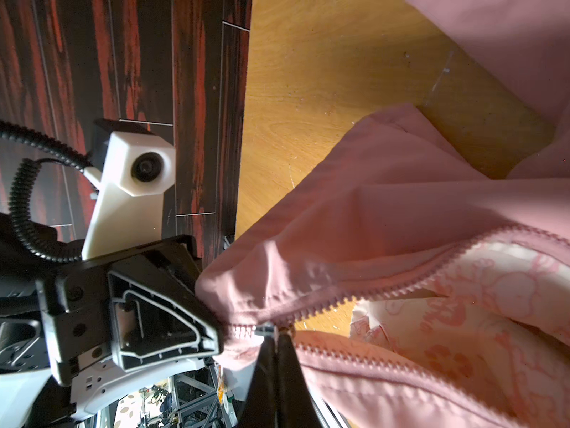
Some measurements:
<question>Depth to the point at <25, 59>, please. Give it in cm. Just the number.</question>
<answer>41.2</answer>
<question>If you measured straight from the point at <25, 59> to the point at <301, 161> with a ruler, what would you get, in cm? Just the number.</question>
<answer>53.2</answer>
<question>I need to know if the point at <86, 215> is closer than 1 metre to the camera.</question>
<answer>yes</answer>
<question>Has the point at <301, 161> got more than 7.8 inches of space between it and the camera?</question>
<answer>yes</answer>
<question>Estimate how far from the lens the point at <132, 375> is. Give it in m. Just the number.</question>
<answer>0.145</answer>
